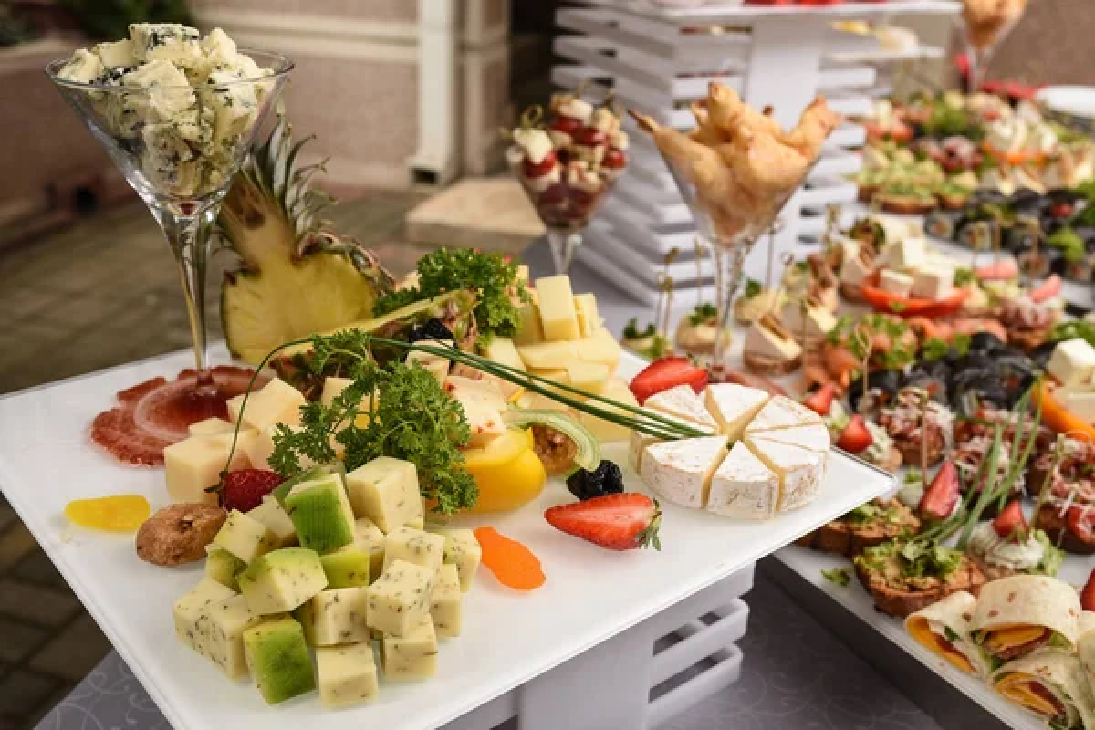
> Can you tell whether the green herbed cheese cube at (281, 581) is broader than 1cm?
Yes.
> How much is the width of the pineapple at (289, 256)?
Roughly 7.4cm.
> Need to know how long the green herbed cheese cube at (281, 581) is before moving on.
Roughly 3.0cm.
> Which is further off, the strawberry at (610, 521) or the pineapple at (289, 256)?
The pineapple.
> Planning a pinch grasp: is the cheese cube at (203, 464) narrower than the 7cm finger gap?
Yes.
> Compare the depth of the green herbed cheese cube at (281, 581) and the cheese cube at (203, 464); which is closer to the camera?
The green herbed cheese cube.
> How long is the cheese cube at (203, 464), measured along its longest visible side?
Roughly 4.3cm.
